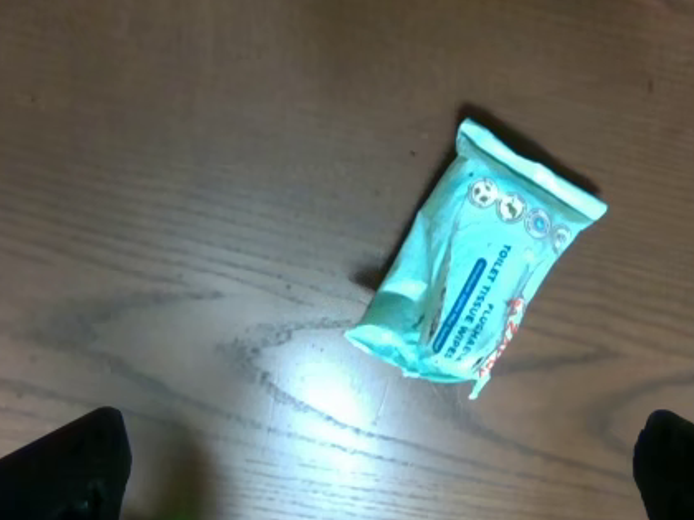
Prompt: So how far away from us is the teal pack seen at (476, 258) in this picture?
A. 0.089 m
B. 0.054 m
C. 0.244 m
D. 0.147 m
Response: C.

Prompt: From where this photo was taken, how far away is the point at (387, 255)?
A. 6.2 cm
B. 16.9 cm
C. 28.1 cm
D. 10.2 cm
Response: C.

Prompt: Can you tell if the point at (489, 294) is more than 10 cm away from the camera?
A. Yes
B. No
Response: A.

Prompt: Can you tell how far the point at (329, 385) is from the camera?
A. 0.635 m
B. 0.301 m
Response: B.

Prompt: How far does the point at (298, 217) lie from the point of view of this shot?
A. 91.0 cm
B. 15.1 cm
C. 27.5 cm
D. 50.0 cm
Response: C.

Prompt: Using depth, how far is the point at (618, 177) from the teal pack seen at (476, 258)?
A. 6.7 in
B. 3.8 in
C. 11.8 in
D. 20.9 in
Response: B.

